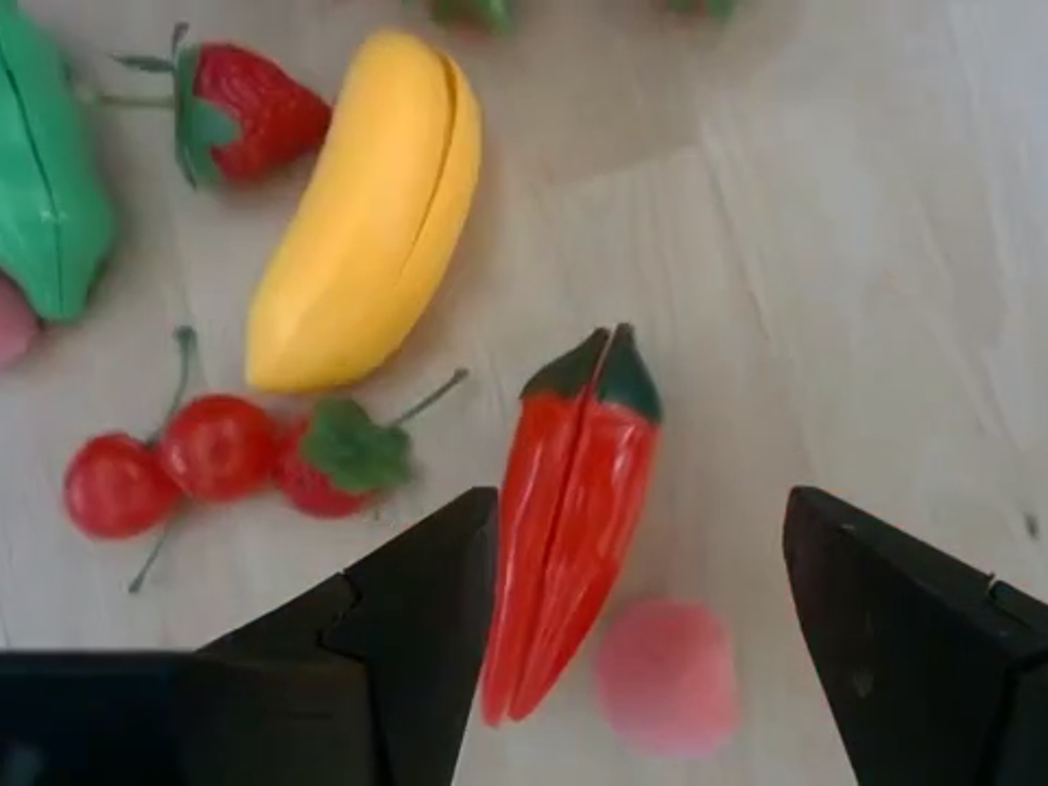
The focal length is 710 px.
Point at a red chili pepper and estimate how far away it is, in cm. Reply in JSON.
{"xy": [575, 514], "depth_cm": 14.1}
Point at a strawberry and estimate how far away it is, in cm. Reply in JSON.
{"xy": [252, 114], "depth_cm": 16.4}
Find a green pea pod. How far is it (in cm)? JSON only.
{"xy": [12, 143], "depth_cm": 16.7}
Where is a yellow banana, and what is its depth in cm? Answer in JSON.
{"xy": [370, 208], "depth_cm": 15.1}
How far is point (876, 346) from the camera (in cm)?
17.0
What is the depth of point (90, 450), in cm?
16.3
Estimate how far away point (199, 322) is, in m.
0.185
